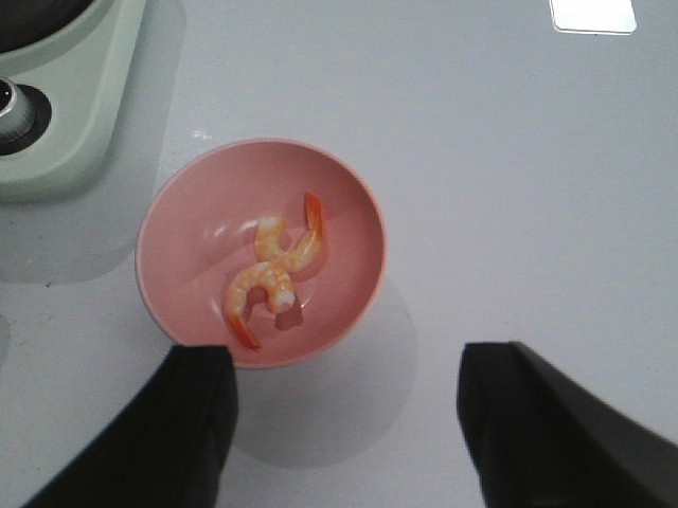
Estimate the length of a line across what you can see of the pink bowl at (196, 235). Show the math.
True span ≈ 13.3 cm
Edges: (150, 207), (375, 296)
Span in the image = √((375 − 150)² + (296 − 207)²) = 242 px
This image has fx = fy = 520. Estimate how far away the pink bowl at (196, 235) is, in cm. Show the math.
Depth = focal length × true span ÷ span in the image = 520 × 13.3 ÷ 242 = 28.6 cm
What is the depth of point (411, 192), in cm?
36.4
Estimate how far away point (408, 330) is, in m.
0.324
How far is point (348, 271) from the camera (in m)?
0.311
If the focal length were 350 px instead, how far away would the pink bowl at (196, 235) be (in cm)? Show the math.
Depth = focal length × true span ÷ span in the image = 350 × 13.3 ÷ 242 = 19.2 cm
